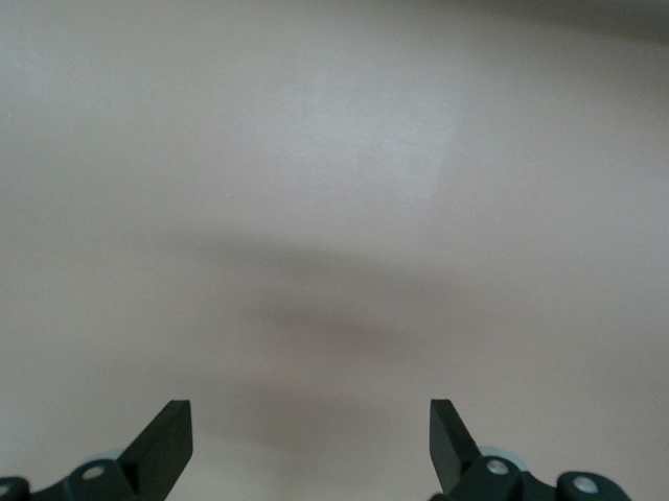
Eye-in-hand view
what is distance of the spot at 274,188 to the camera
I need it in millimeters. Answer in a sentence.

In camera coordinates, the spot at 274,188 has a depth of 539 mm.

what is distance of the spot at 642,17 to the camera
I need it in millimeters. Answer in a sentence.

In camera coordinates, the spot at 642,17 has a depth of 485 mm.

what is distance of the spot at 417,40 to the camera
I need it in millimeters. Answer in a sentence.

In camera coordinates, the spot at 417,40 has a depth of 499 mm.

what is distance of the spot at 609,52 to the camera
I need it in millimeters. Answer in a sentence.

In camera coordinates, the spot at 609,52 has a depth of 495 mm.

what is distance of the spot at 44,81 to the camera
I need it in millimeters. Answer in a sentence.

In camera coordinates, the spot at 44,81 has a depth of 523 mm.

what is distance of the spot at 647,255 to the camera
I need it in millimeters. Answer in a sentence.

In camera coordinates, the spot at 647,255 has a depth of 540 mm.

